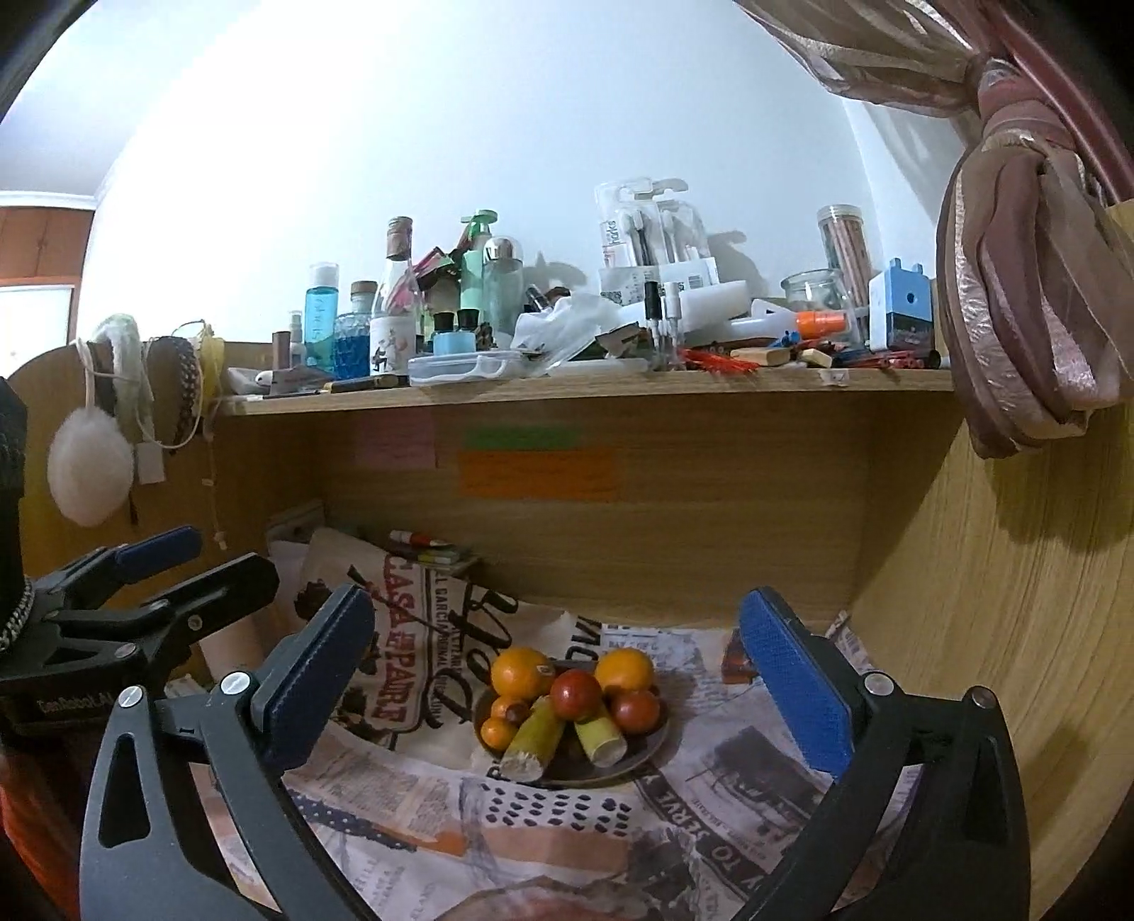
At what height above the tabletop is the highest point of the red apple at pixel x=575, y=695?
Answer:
The top of the red apple at pixel x=575, y=695 is 3.0 inches above the tabletop.
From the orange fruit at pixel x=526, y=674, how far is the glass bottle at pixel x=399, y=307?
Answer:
As the crow flies, the orange fruit at pixel x=526, y=674 to the glass bottle at pixel x=399, y=307 is 14.7 inches.
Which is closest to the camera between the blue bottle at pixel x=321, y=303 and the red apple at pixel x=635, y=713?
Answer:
For the blue bottle at pixel x=321, y=303 versus the red apple at pixel x=635, y=713, closer to the camera is the red apple.
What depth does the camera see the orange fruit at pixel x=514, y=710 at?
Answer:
The estimated depth of the orange fruit at pixel x=514, y=710 from the camera is 14.0 inches.
